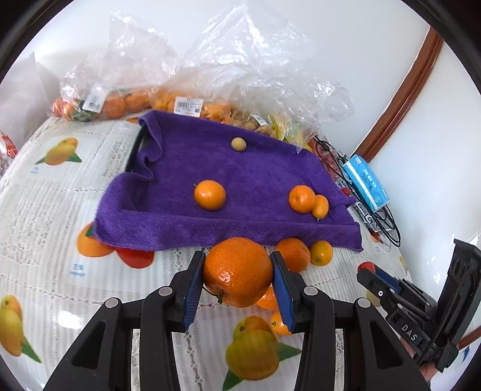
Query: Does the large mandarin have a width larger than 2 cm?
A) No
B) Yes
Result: B
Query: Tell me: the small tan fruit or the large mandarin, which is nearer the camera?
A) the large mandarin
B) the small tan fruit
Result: A
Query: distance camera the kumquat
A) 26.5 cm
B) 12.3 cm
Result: A
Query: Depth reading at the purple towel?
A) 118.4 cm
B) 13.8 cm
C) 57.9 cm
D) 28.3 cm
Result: D
